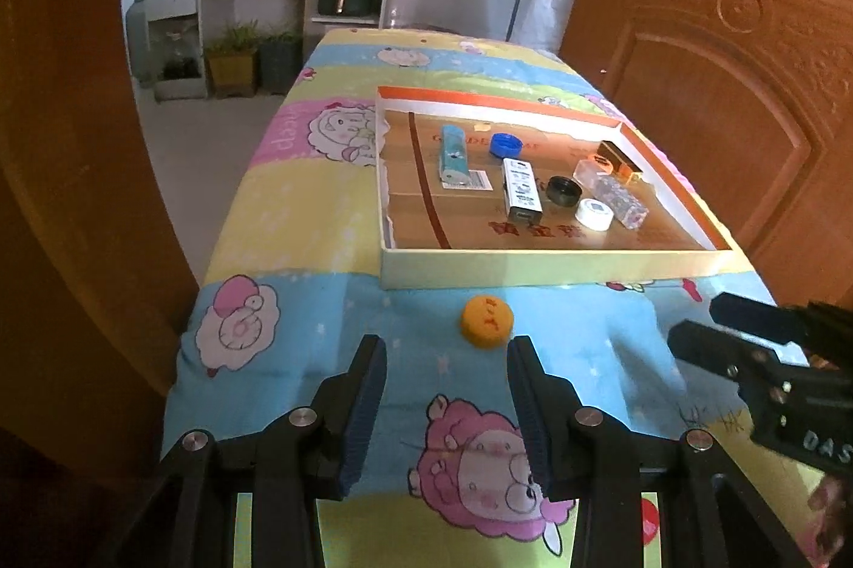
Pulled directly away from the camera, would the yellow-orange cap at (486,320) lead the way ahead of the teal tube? no
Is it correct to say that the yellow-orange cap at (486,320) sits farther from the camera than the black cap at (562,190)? no
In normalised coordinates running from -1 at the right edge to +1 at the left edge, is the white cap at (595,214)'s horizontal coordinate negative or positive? negative
